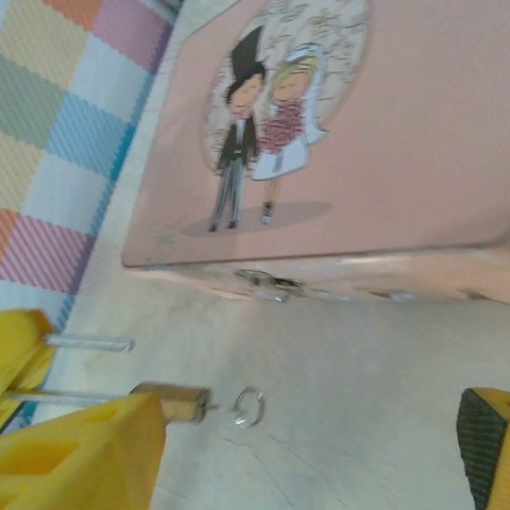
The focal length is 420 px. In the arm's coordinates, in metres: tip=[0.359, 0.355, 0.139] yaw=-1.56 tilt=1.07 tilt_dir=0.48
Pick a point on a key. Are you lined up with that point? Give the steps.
Key: at (247, 406)
Going straight down, the gripper lands at: (492, 429)
Error right in the picture: about -0.156 m
Error up in the picture: about 0.021 m
Picture right, in the arm's axes = (cos(yaw), sin(yaw)) = (cos(-1.56), sin(-1.56)) = (0.011, -1.000)
Picture up, in the arm's axes = (-sin(yaw), cos(yaw)) = (1.000, 0.011)
Move = error right * picture right + error up * picture up = -0.156 * (0.011, -1.000) + 0.021 * (1.000, 0.011) = (0.019, 0.156) m
Target = tip + move = (0.359, 0.355) + (0.019, 0.156) = (0.378, 0.511) m
Length of the move = sqrt(0.019^2 + 0.156^2) = 0.157 m
Lined up (within 0.02 m)? 0.157 >= 0.02, so no
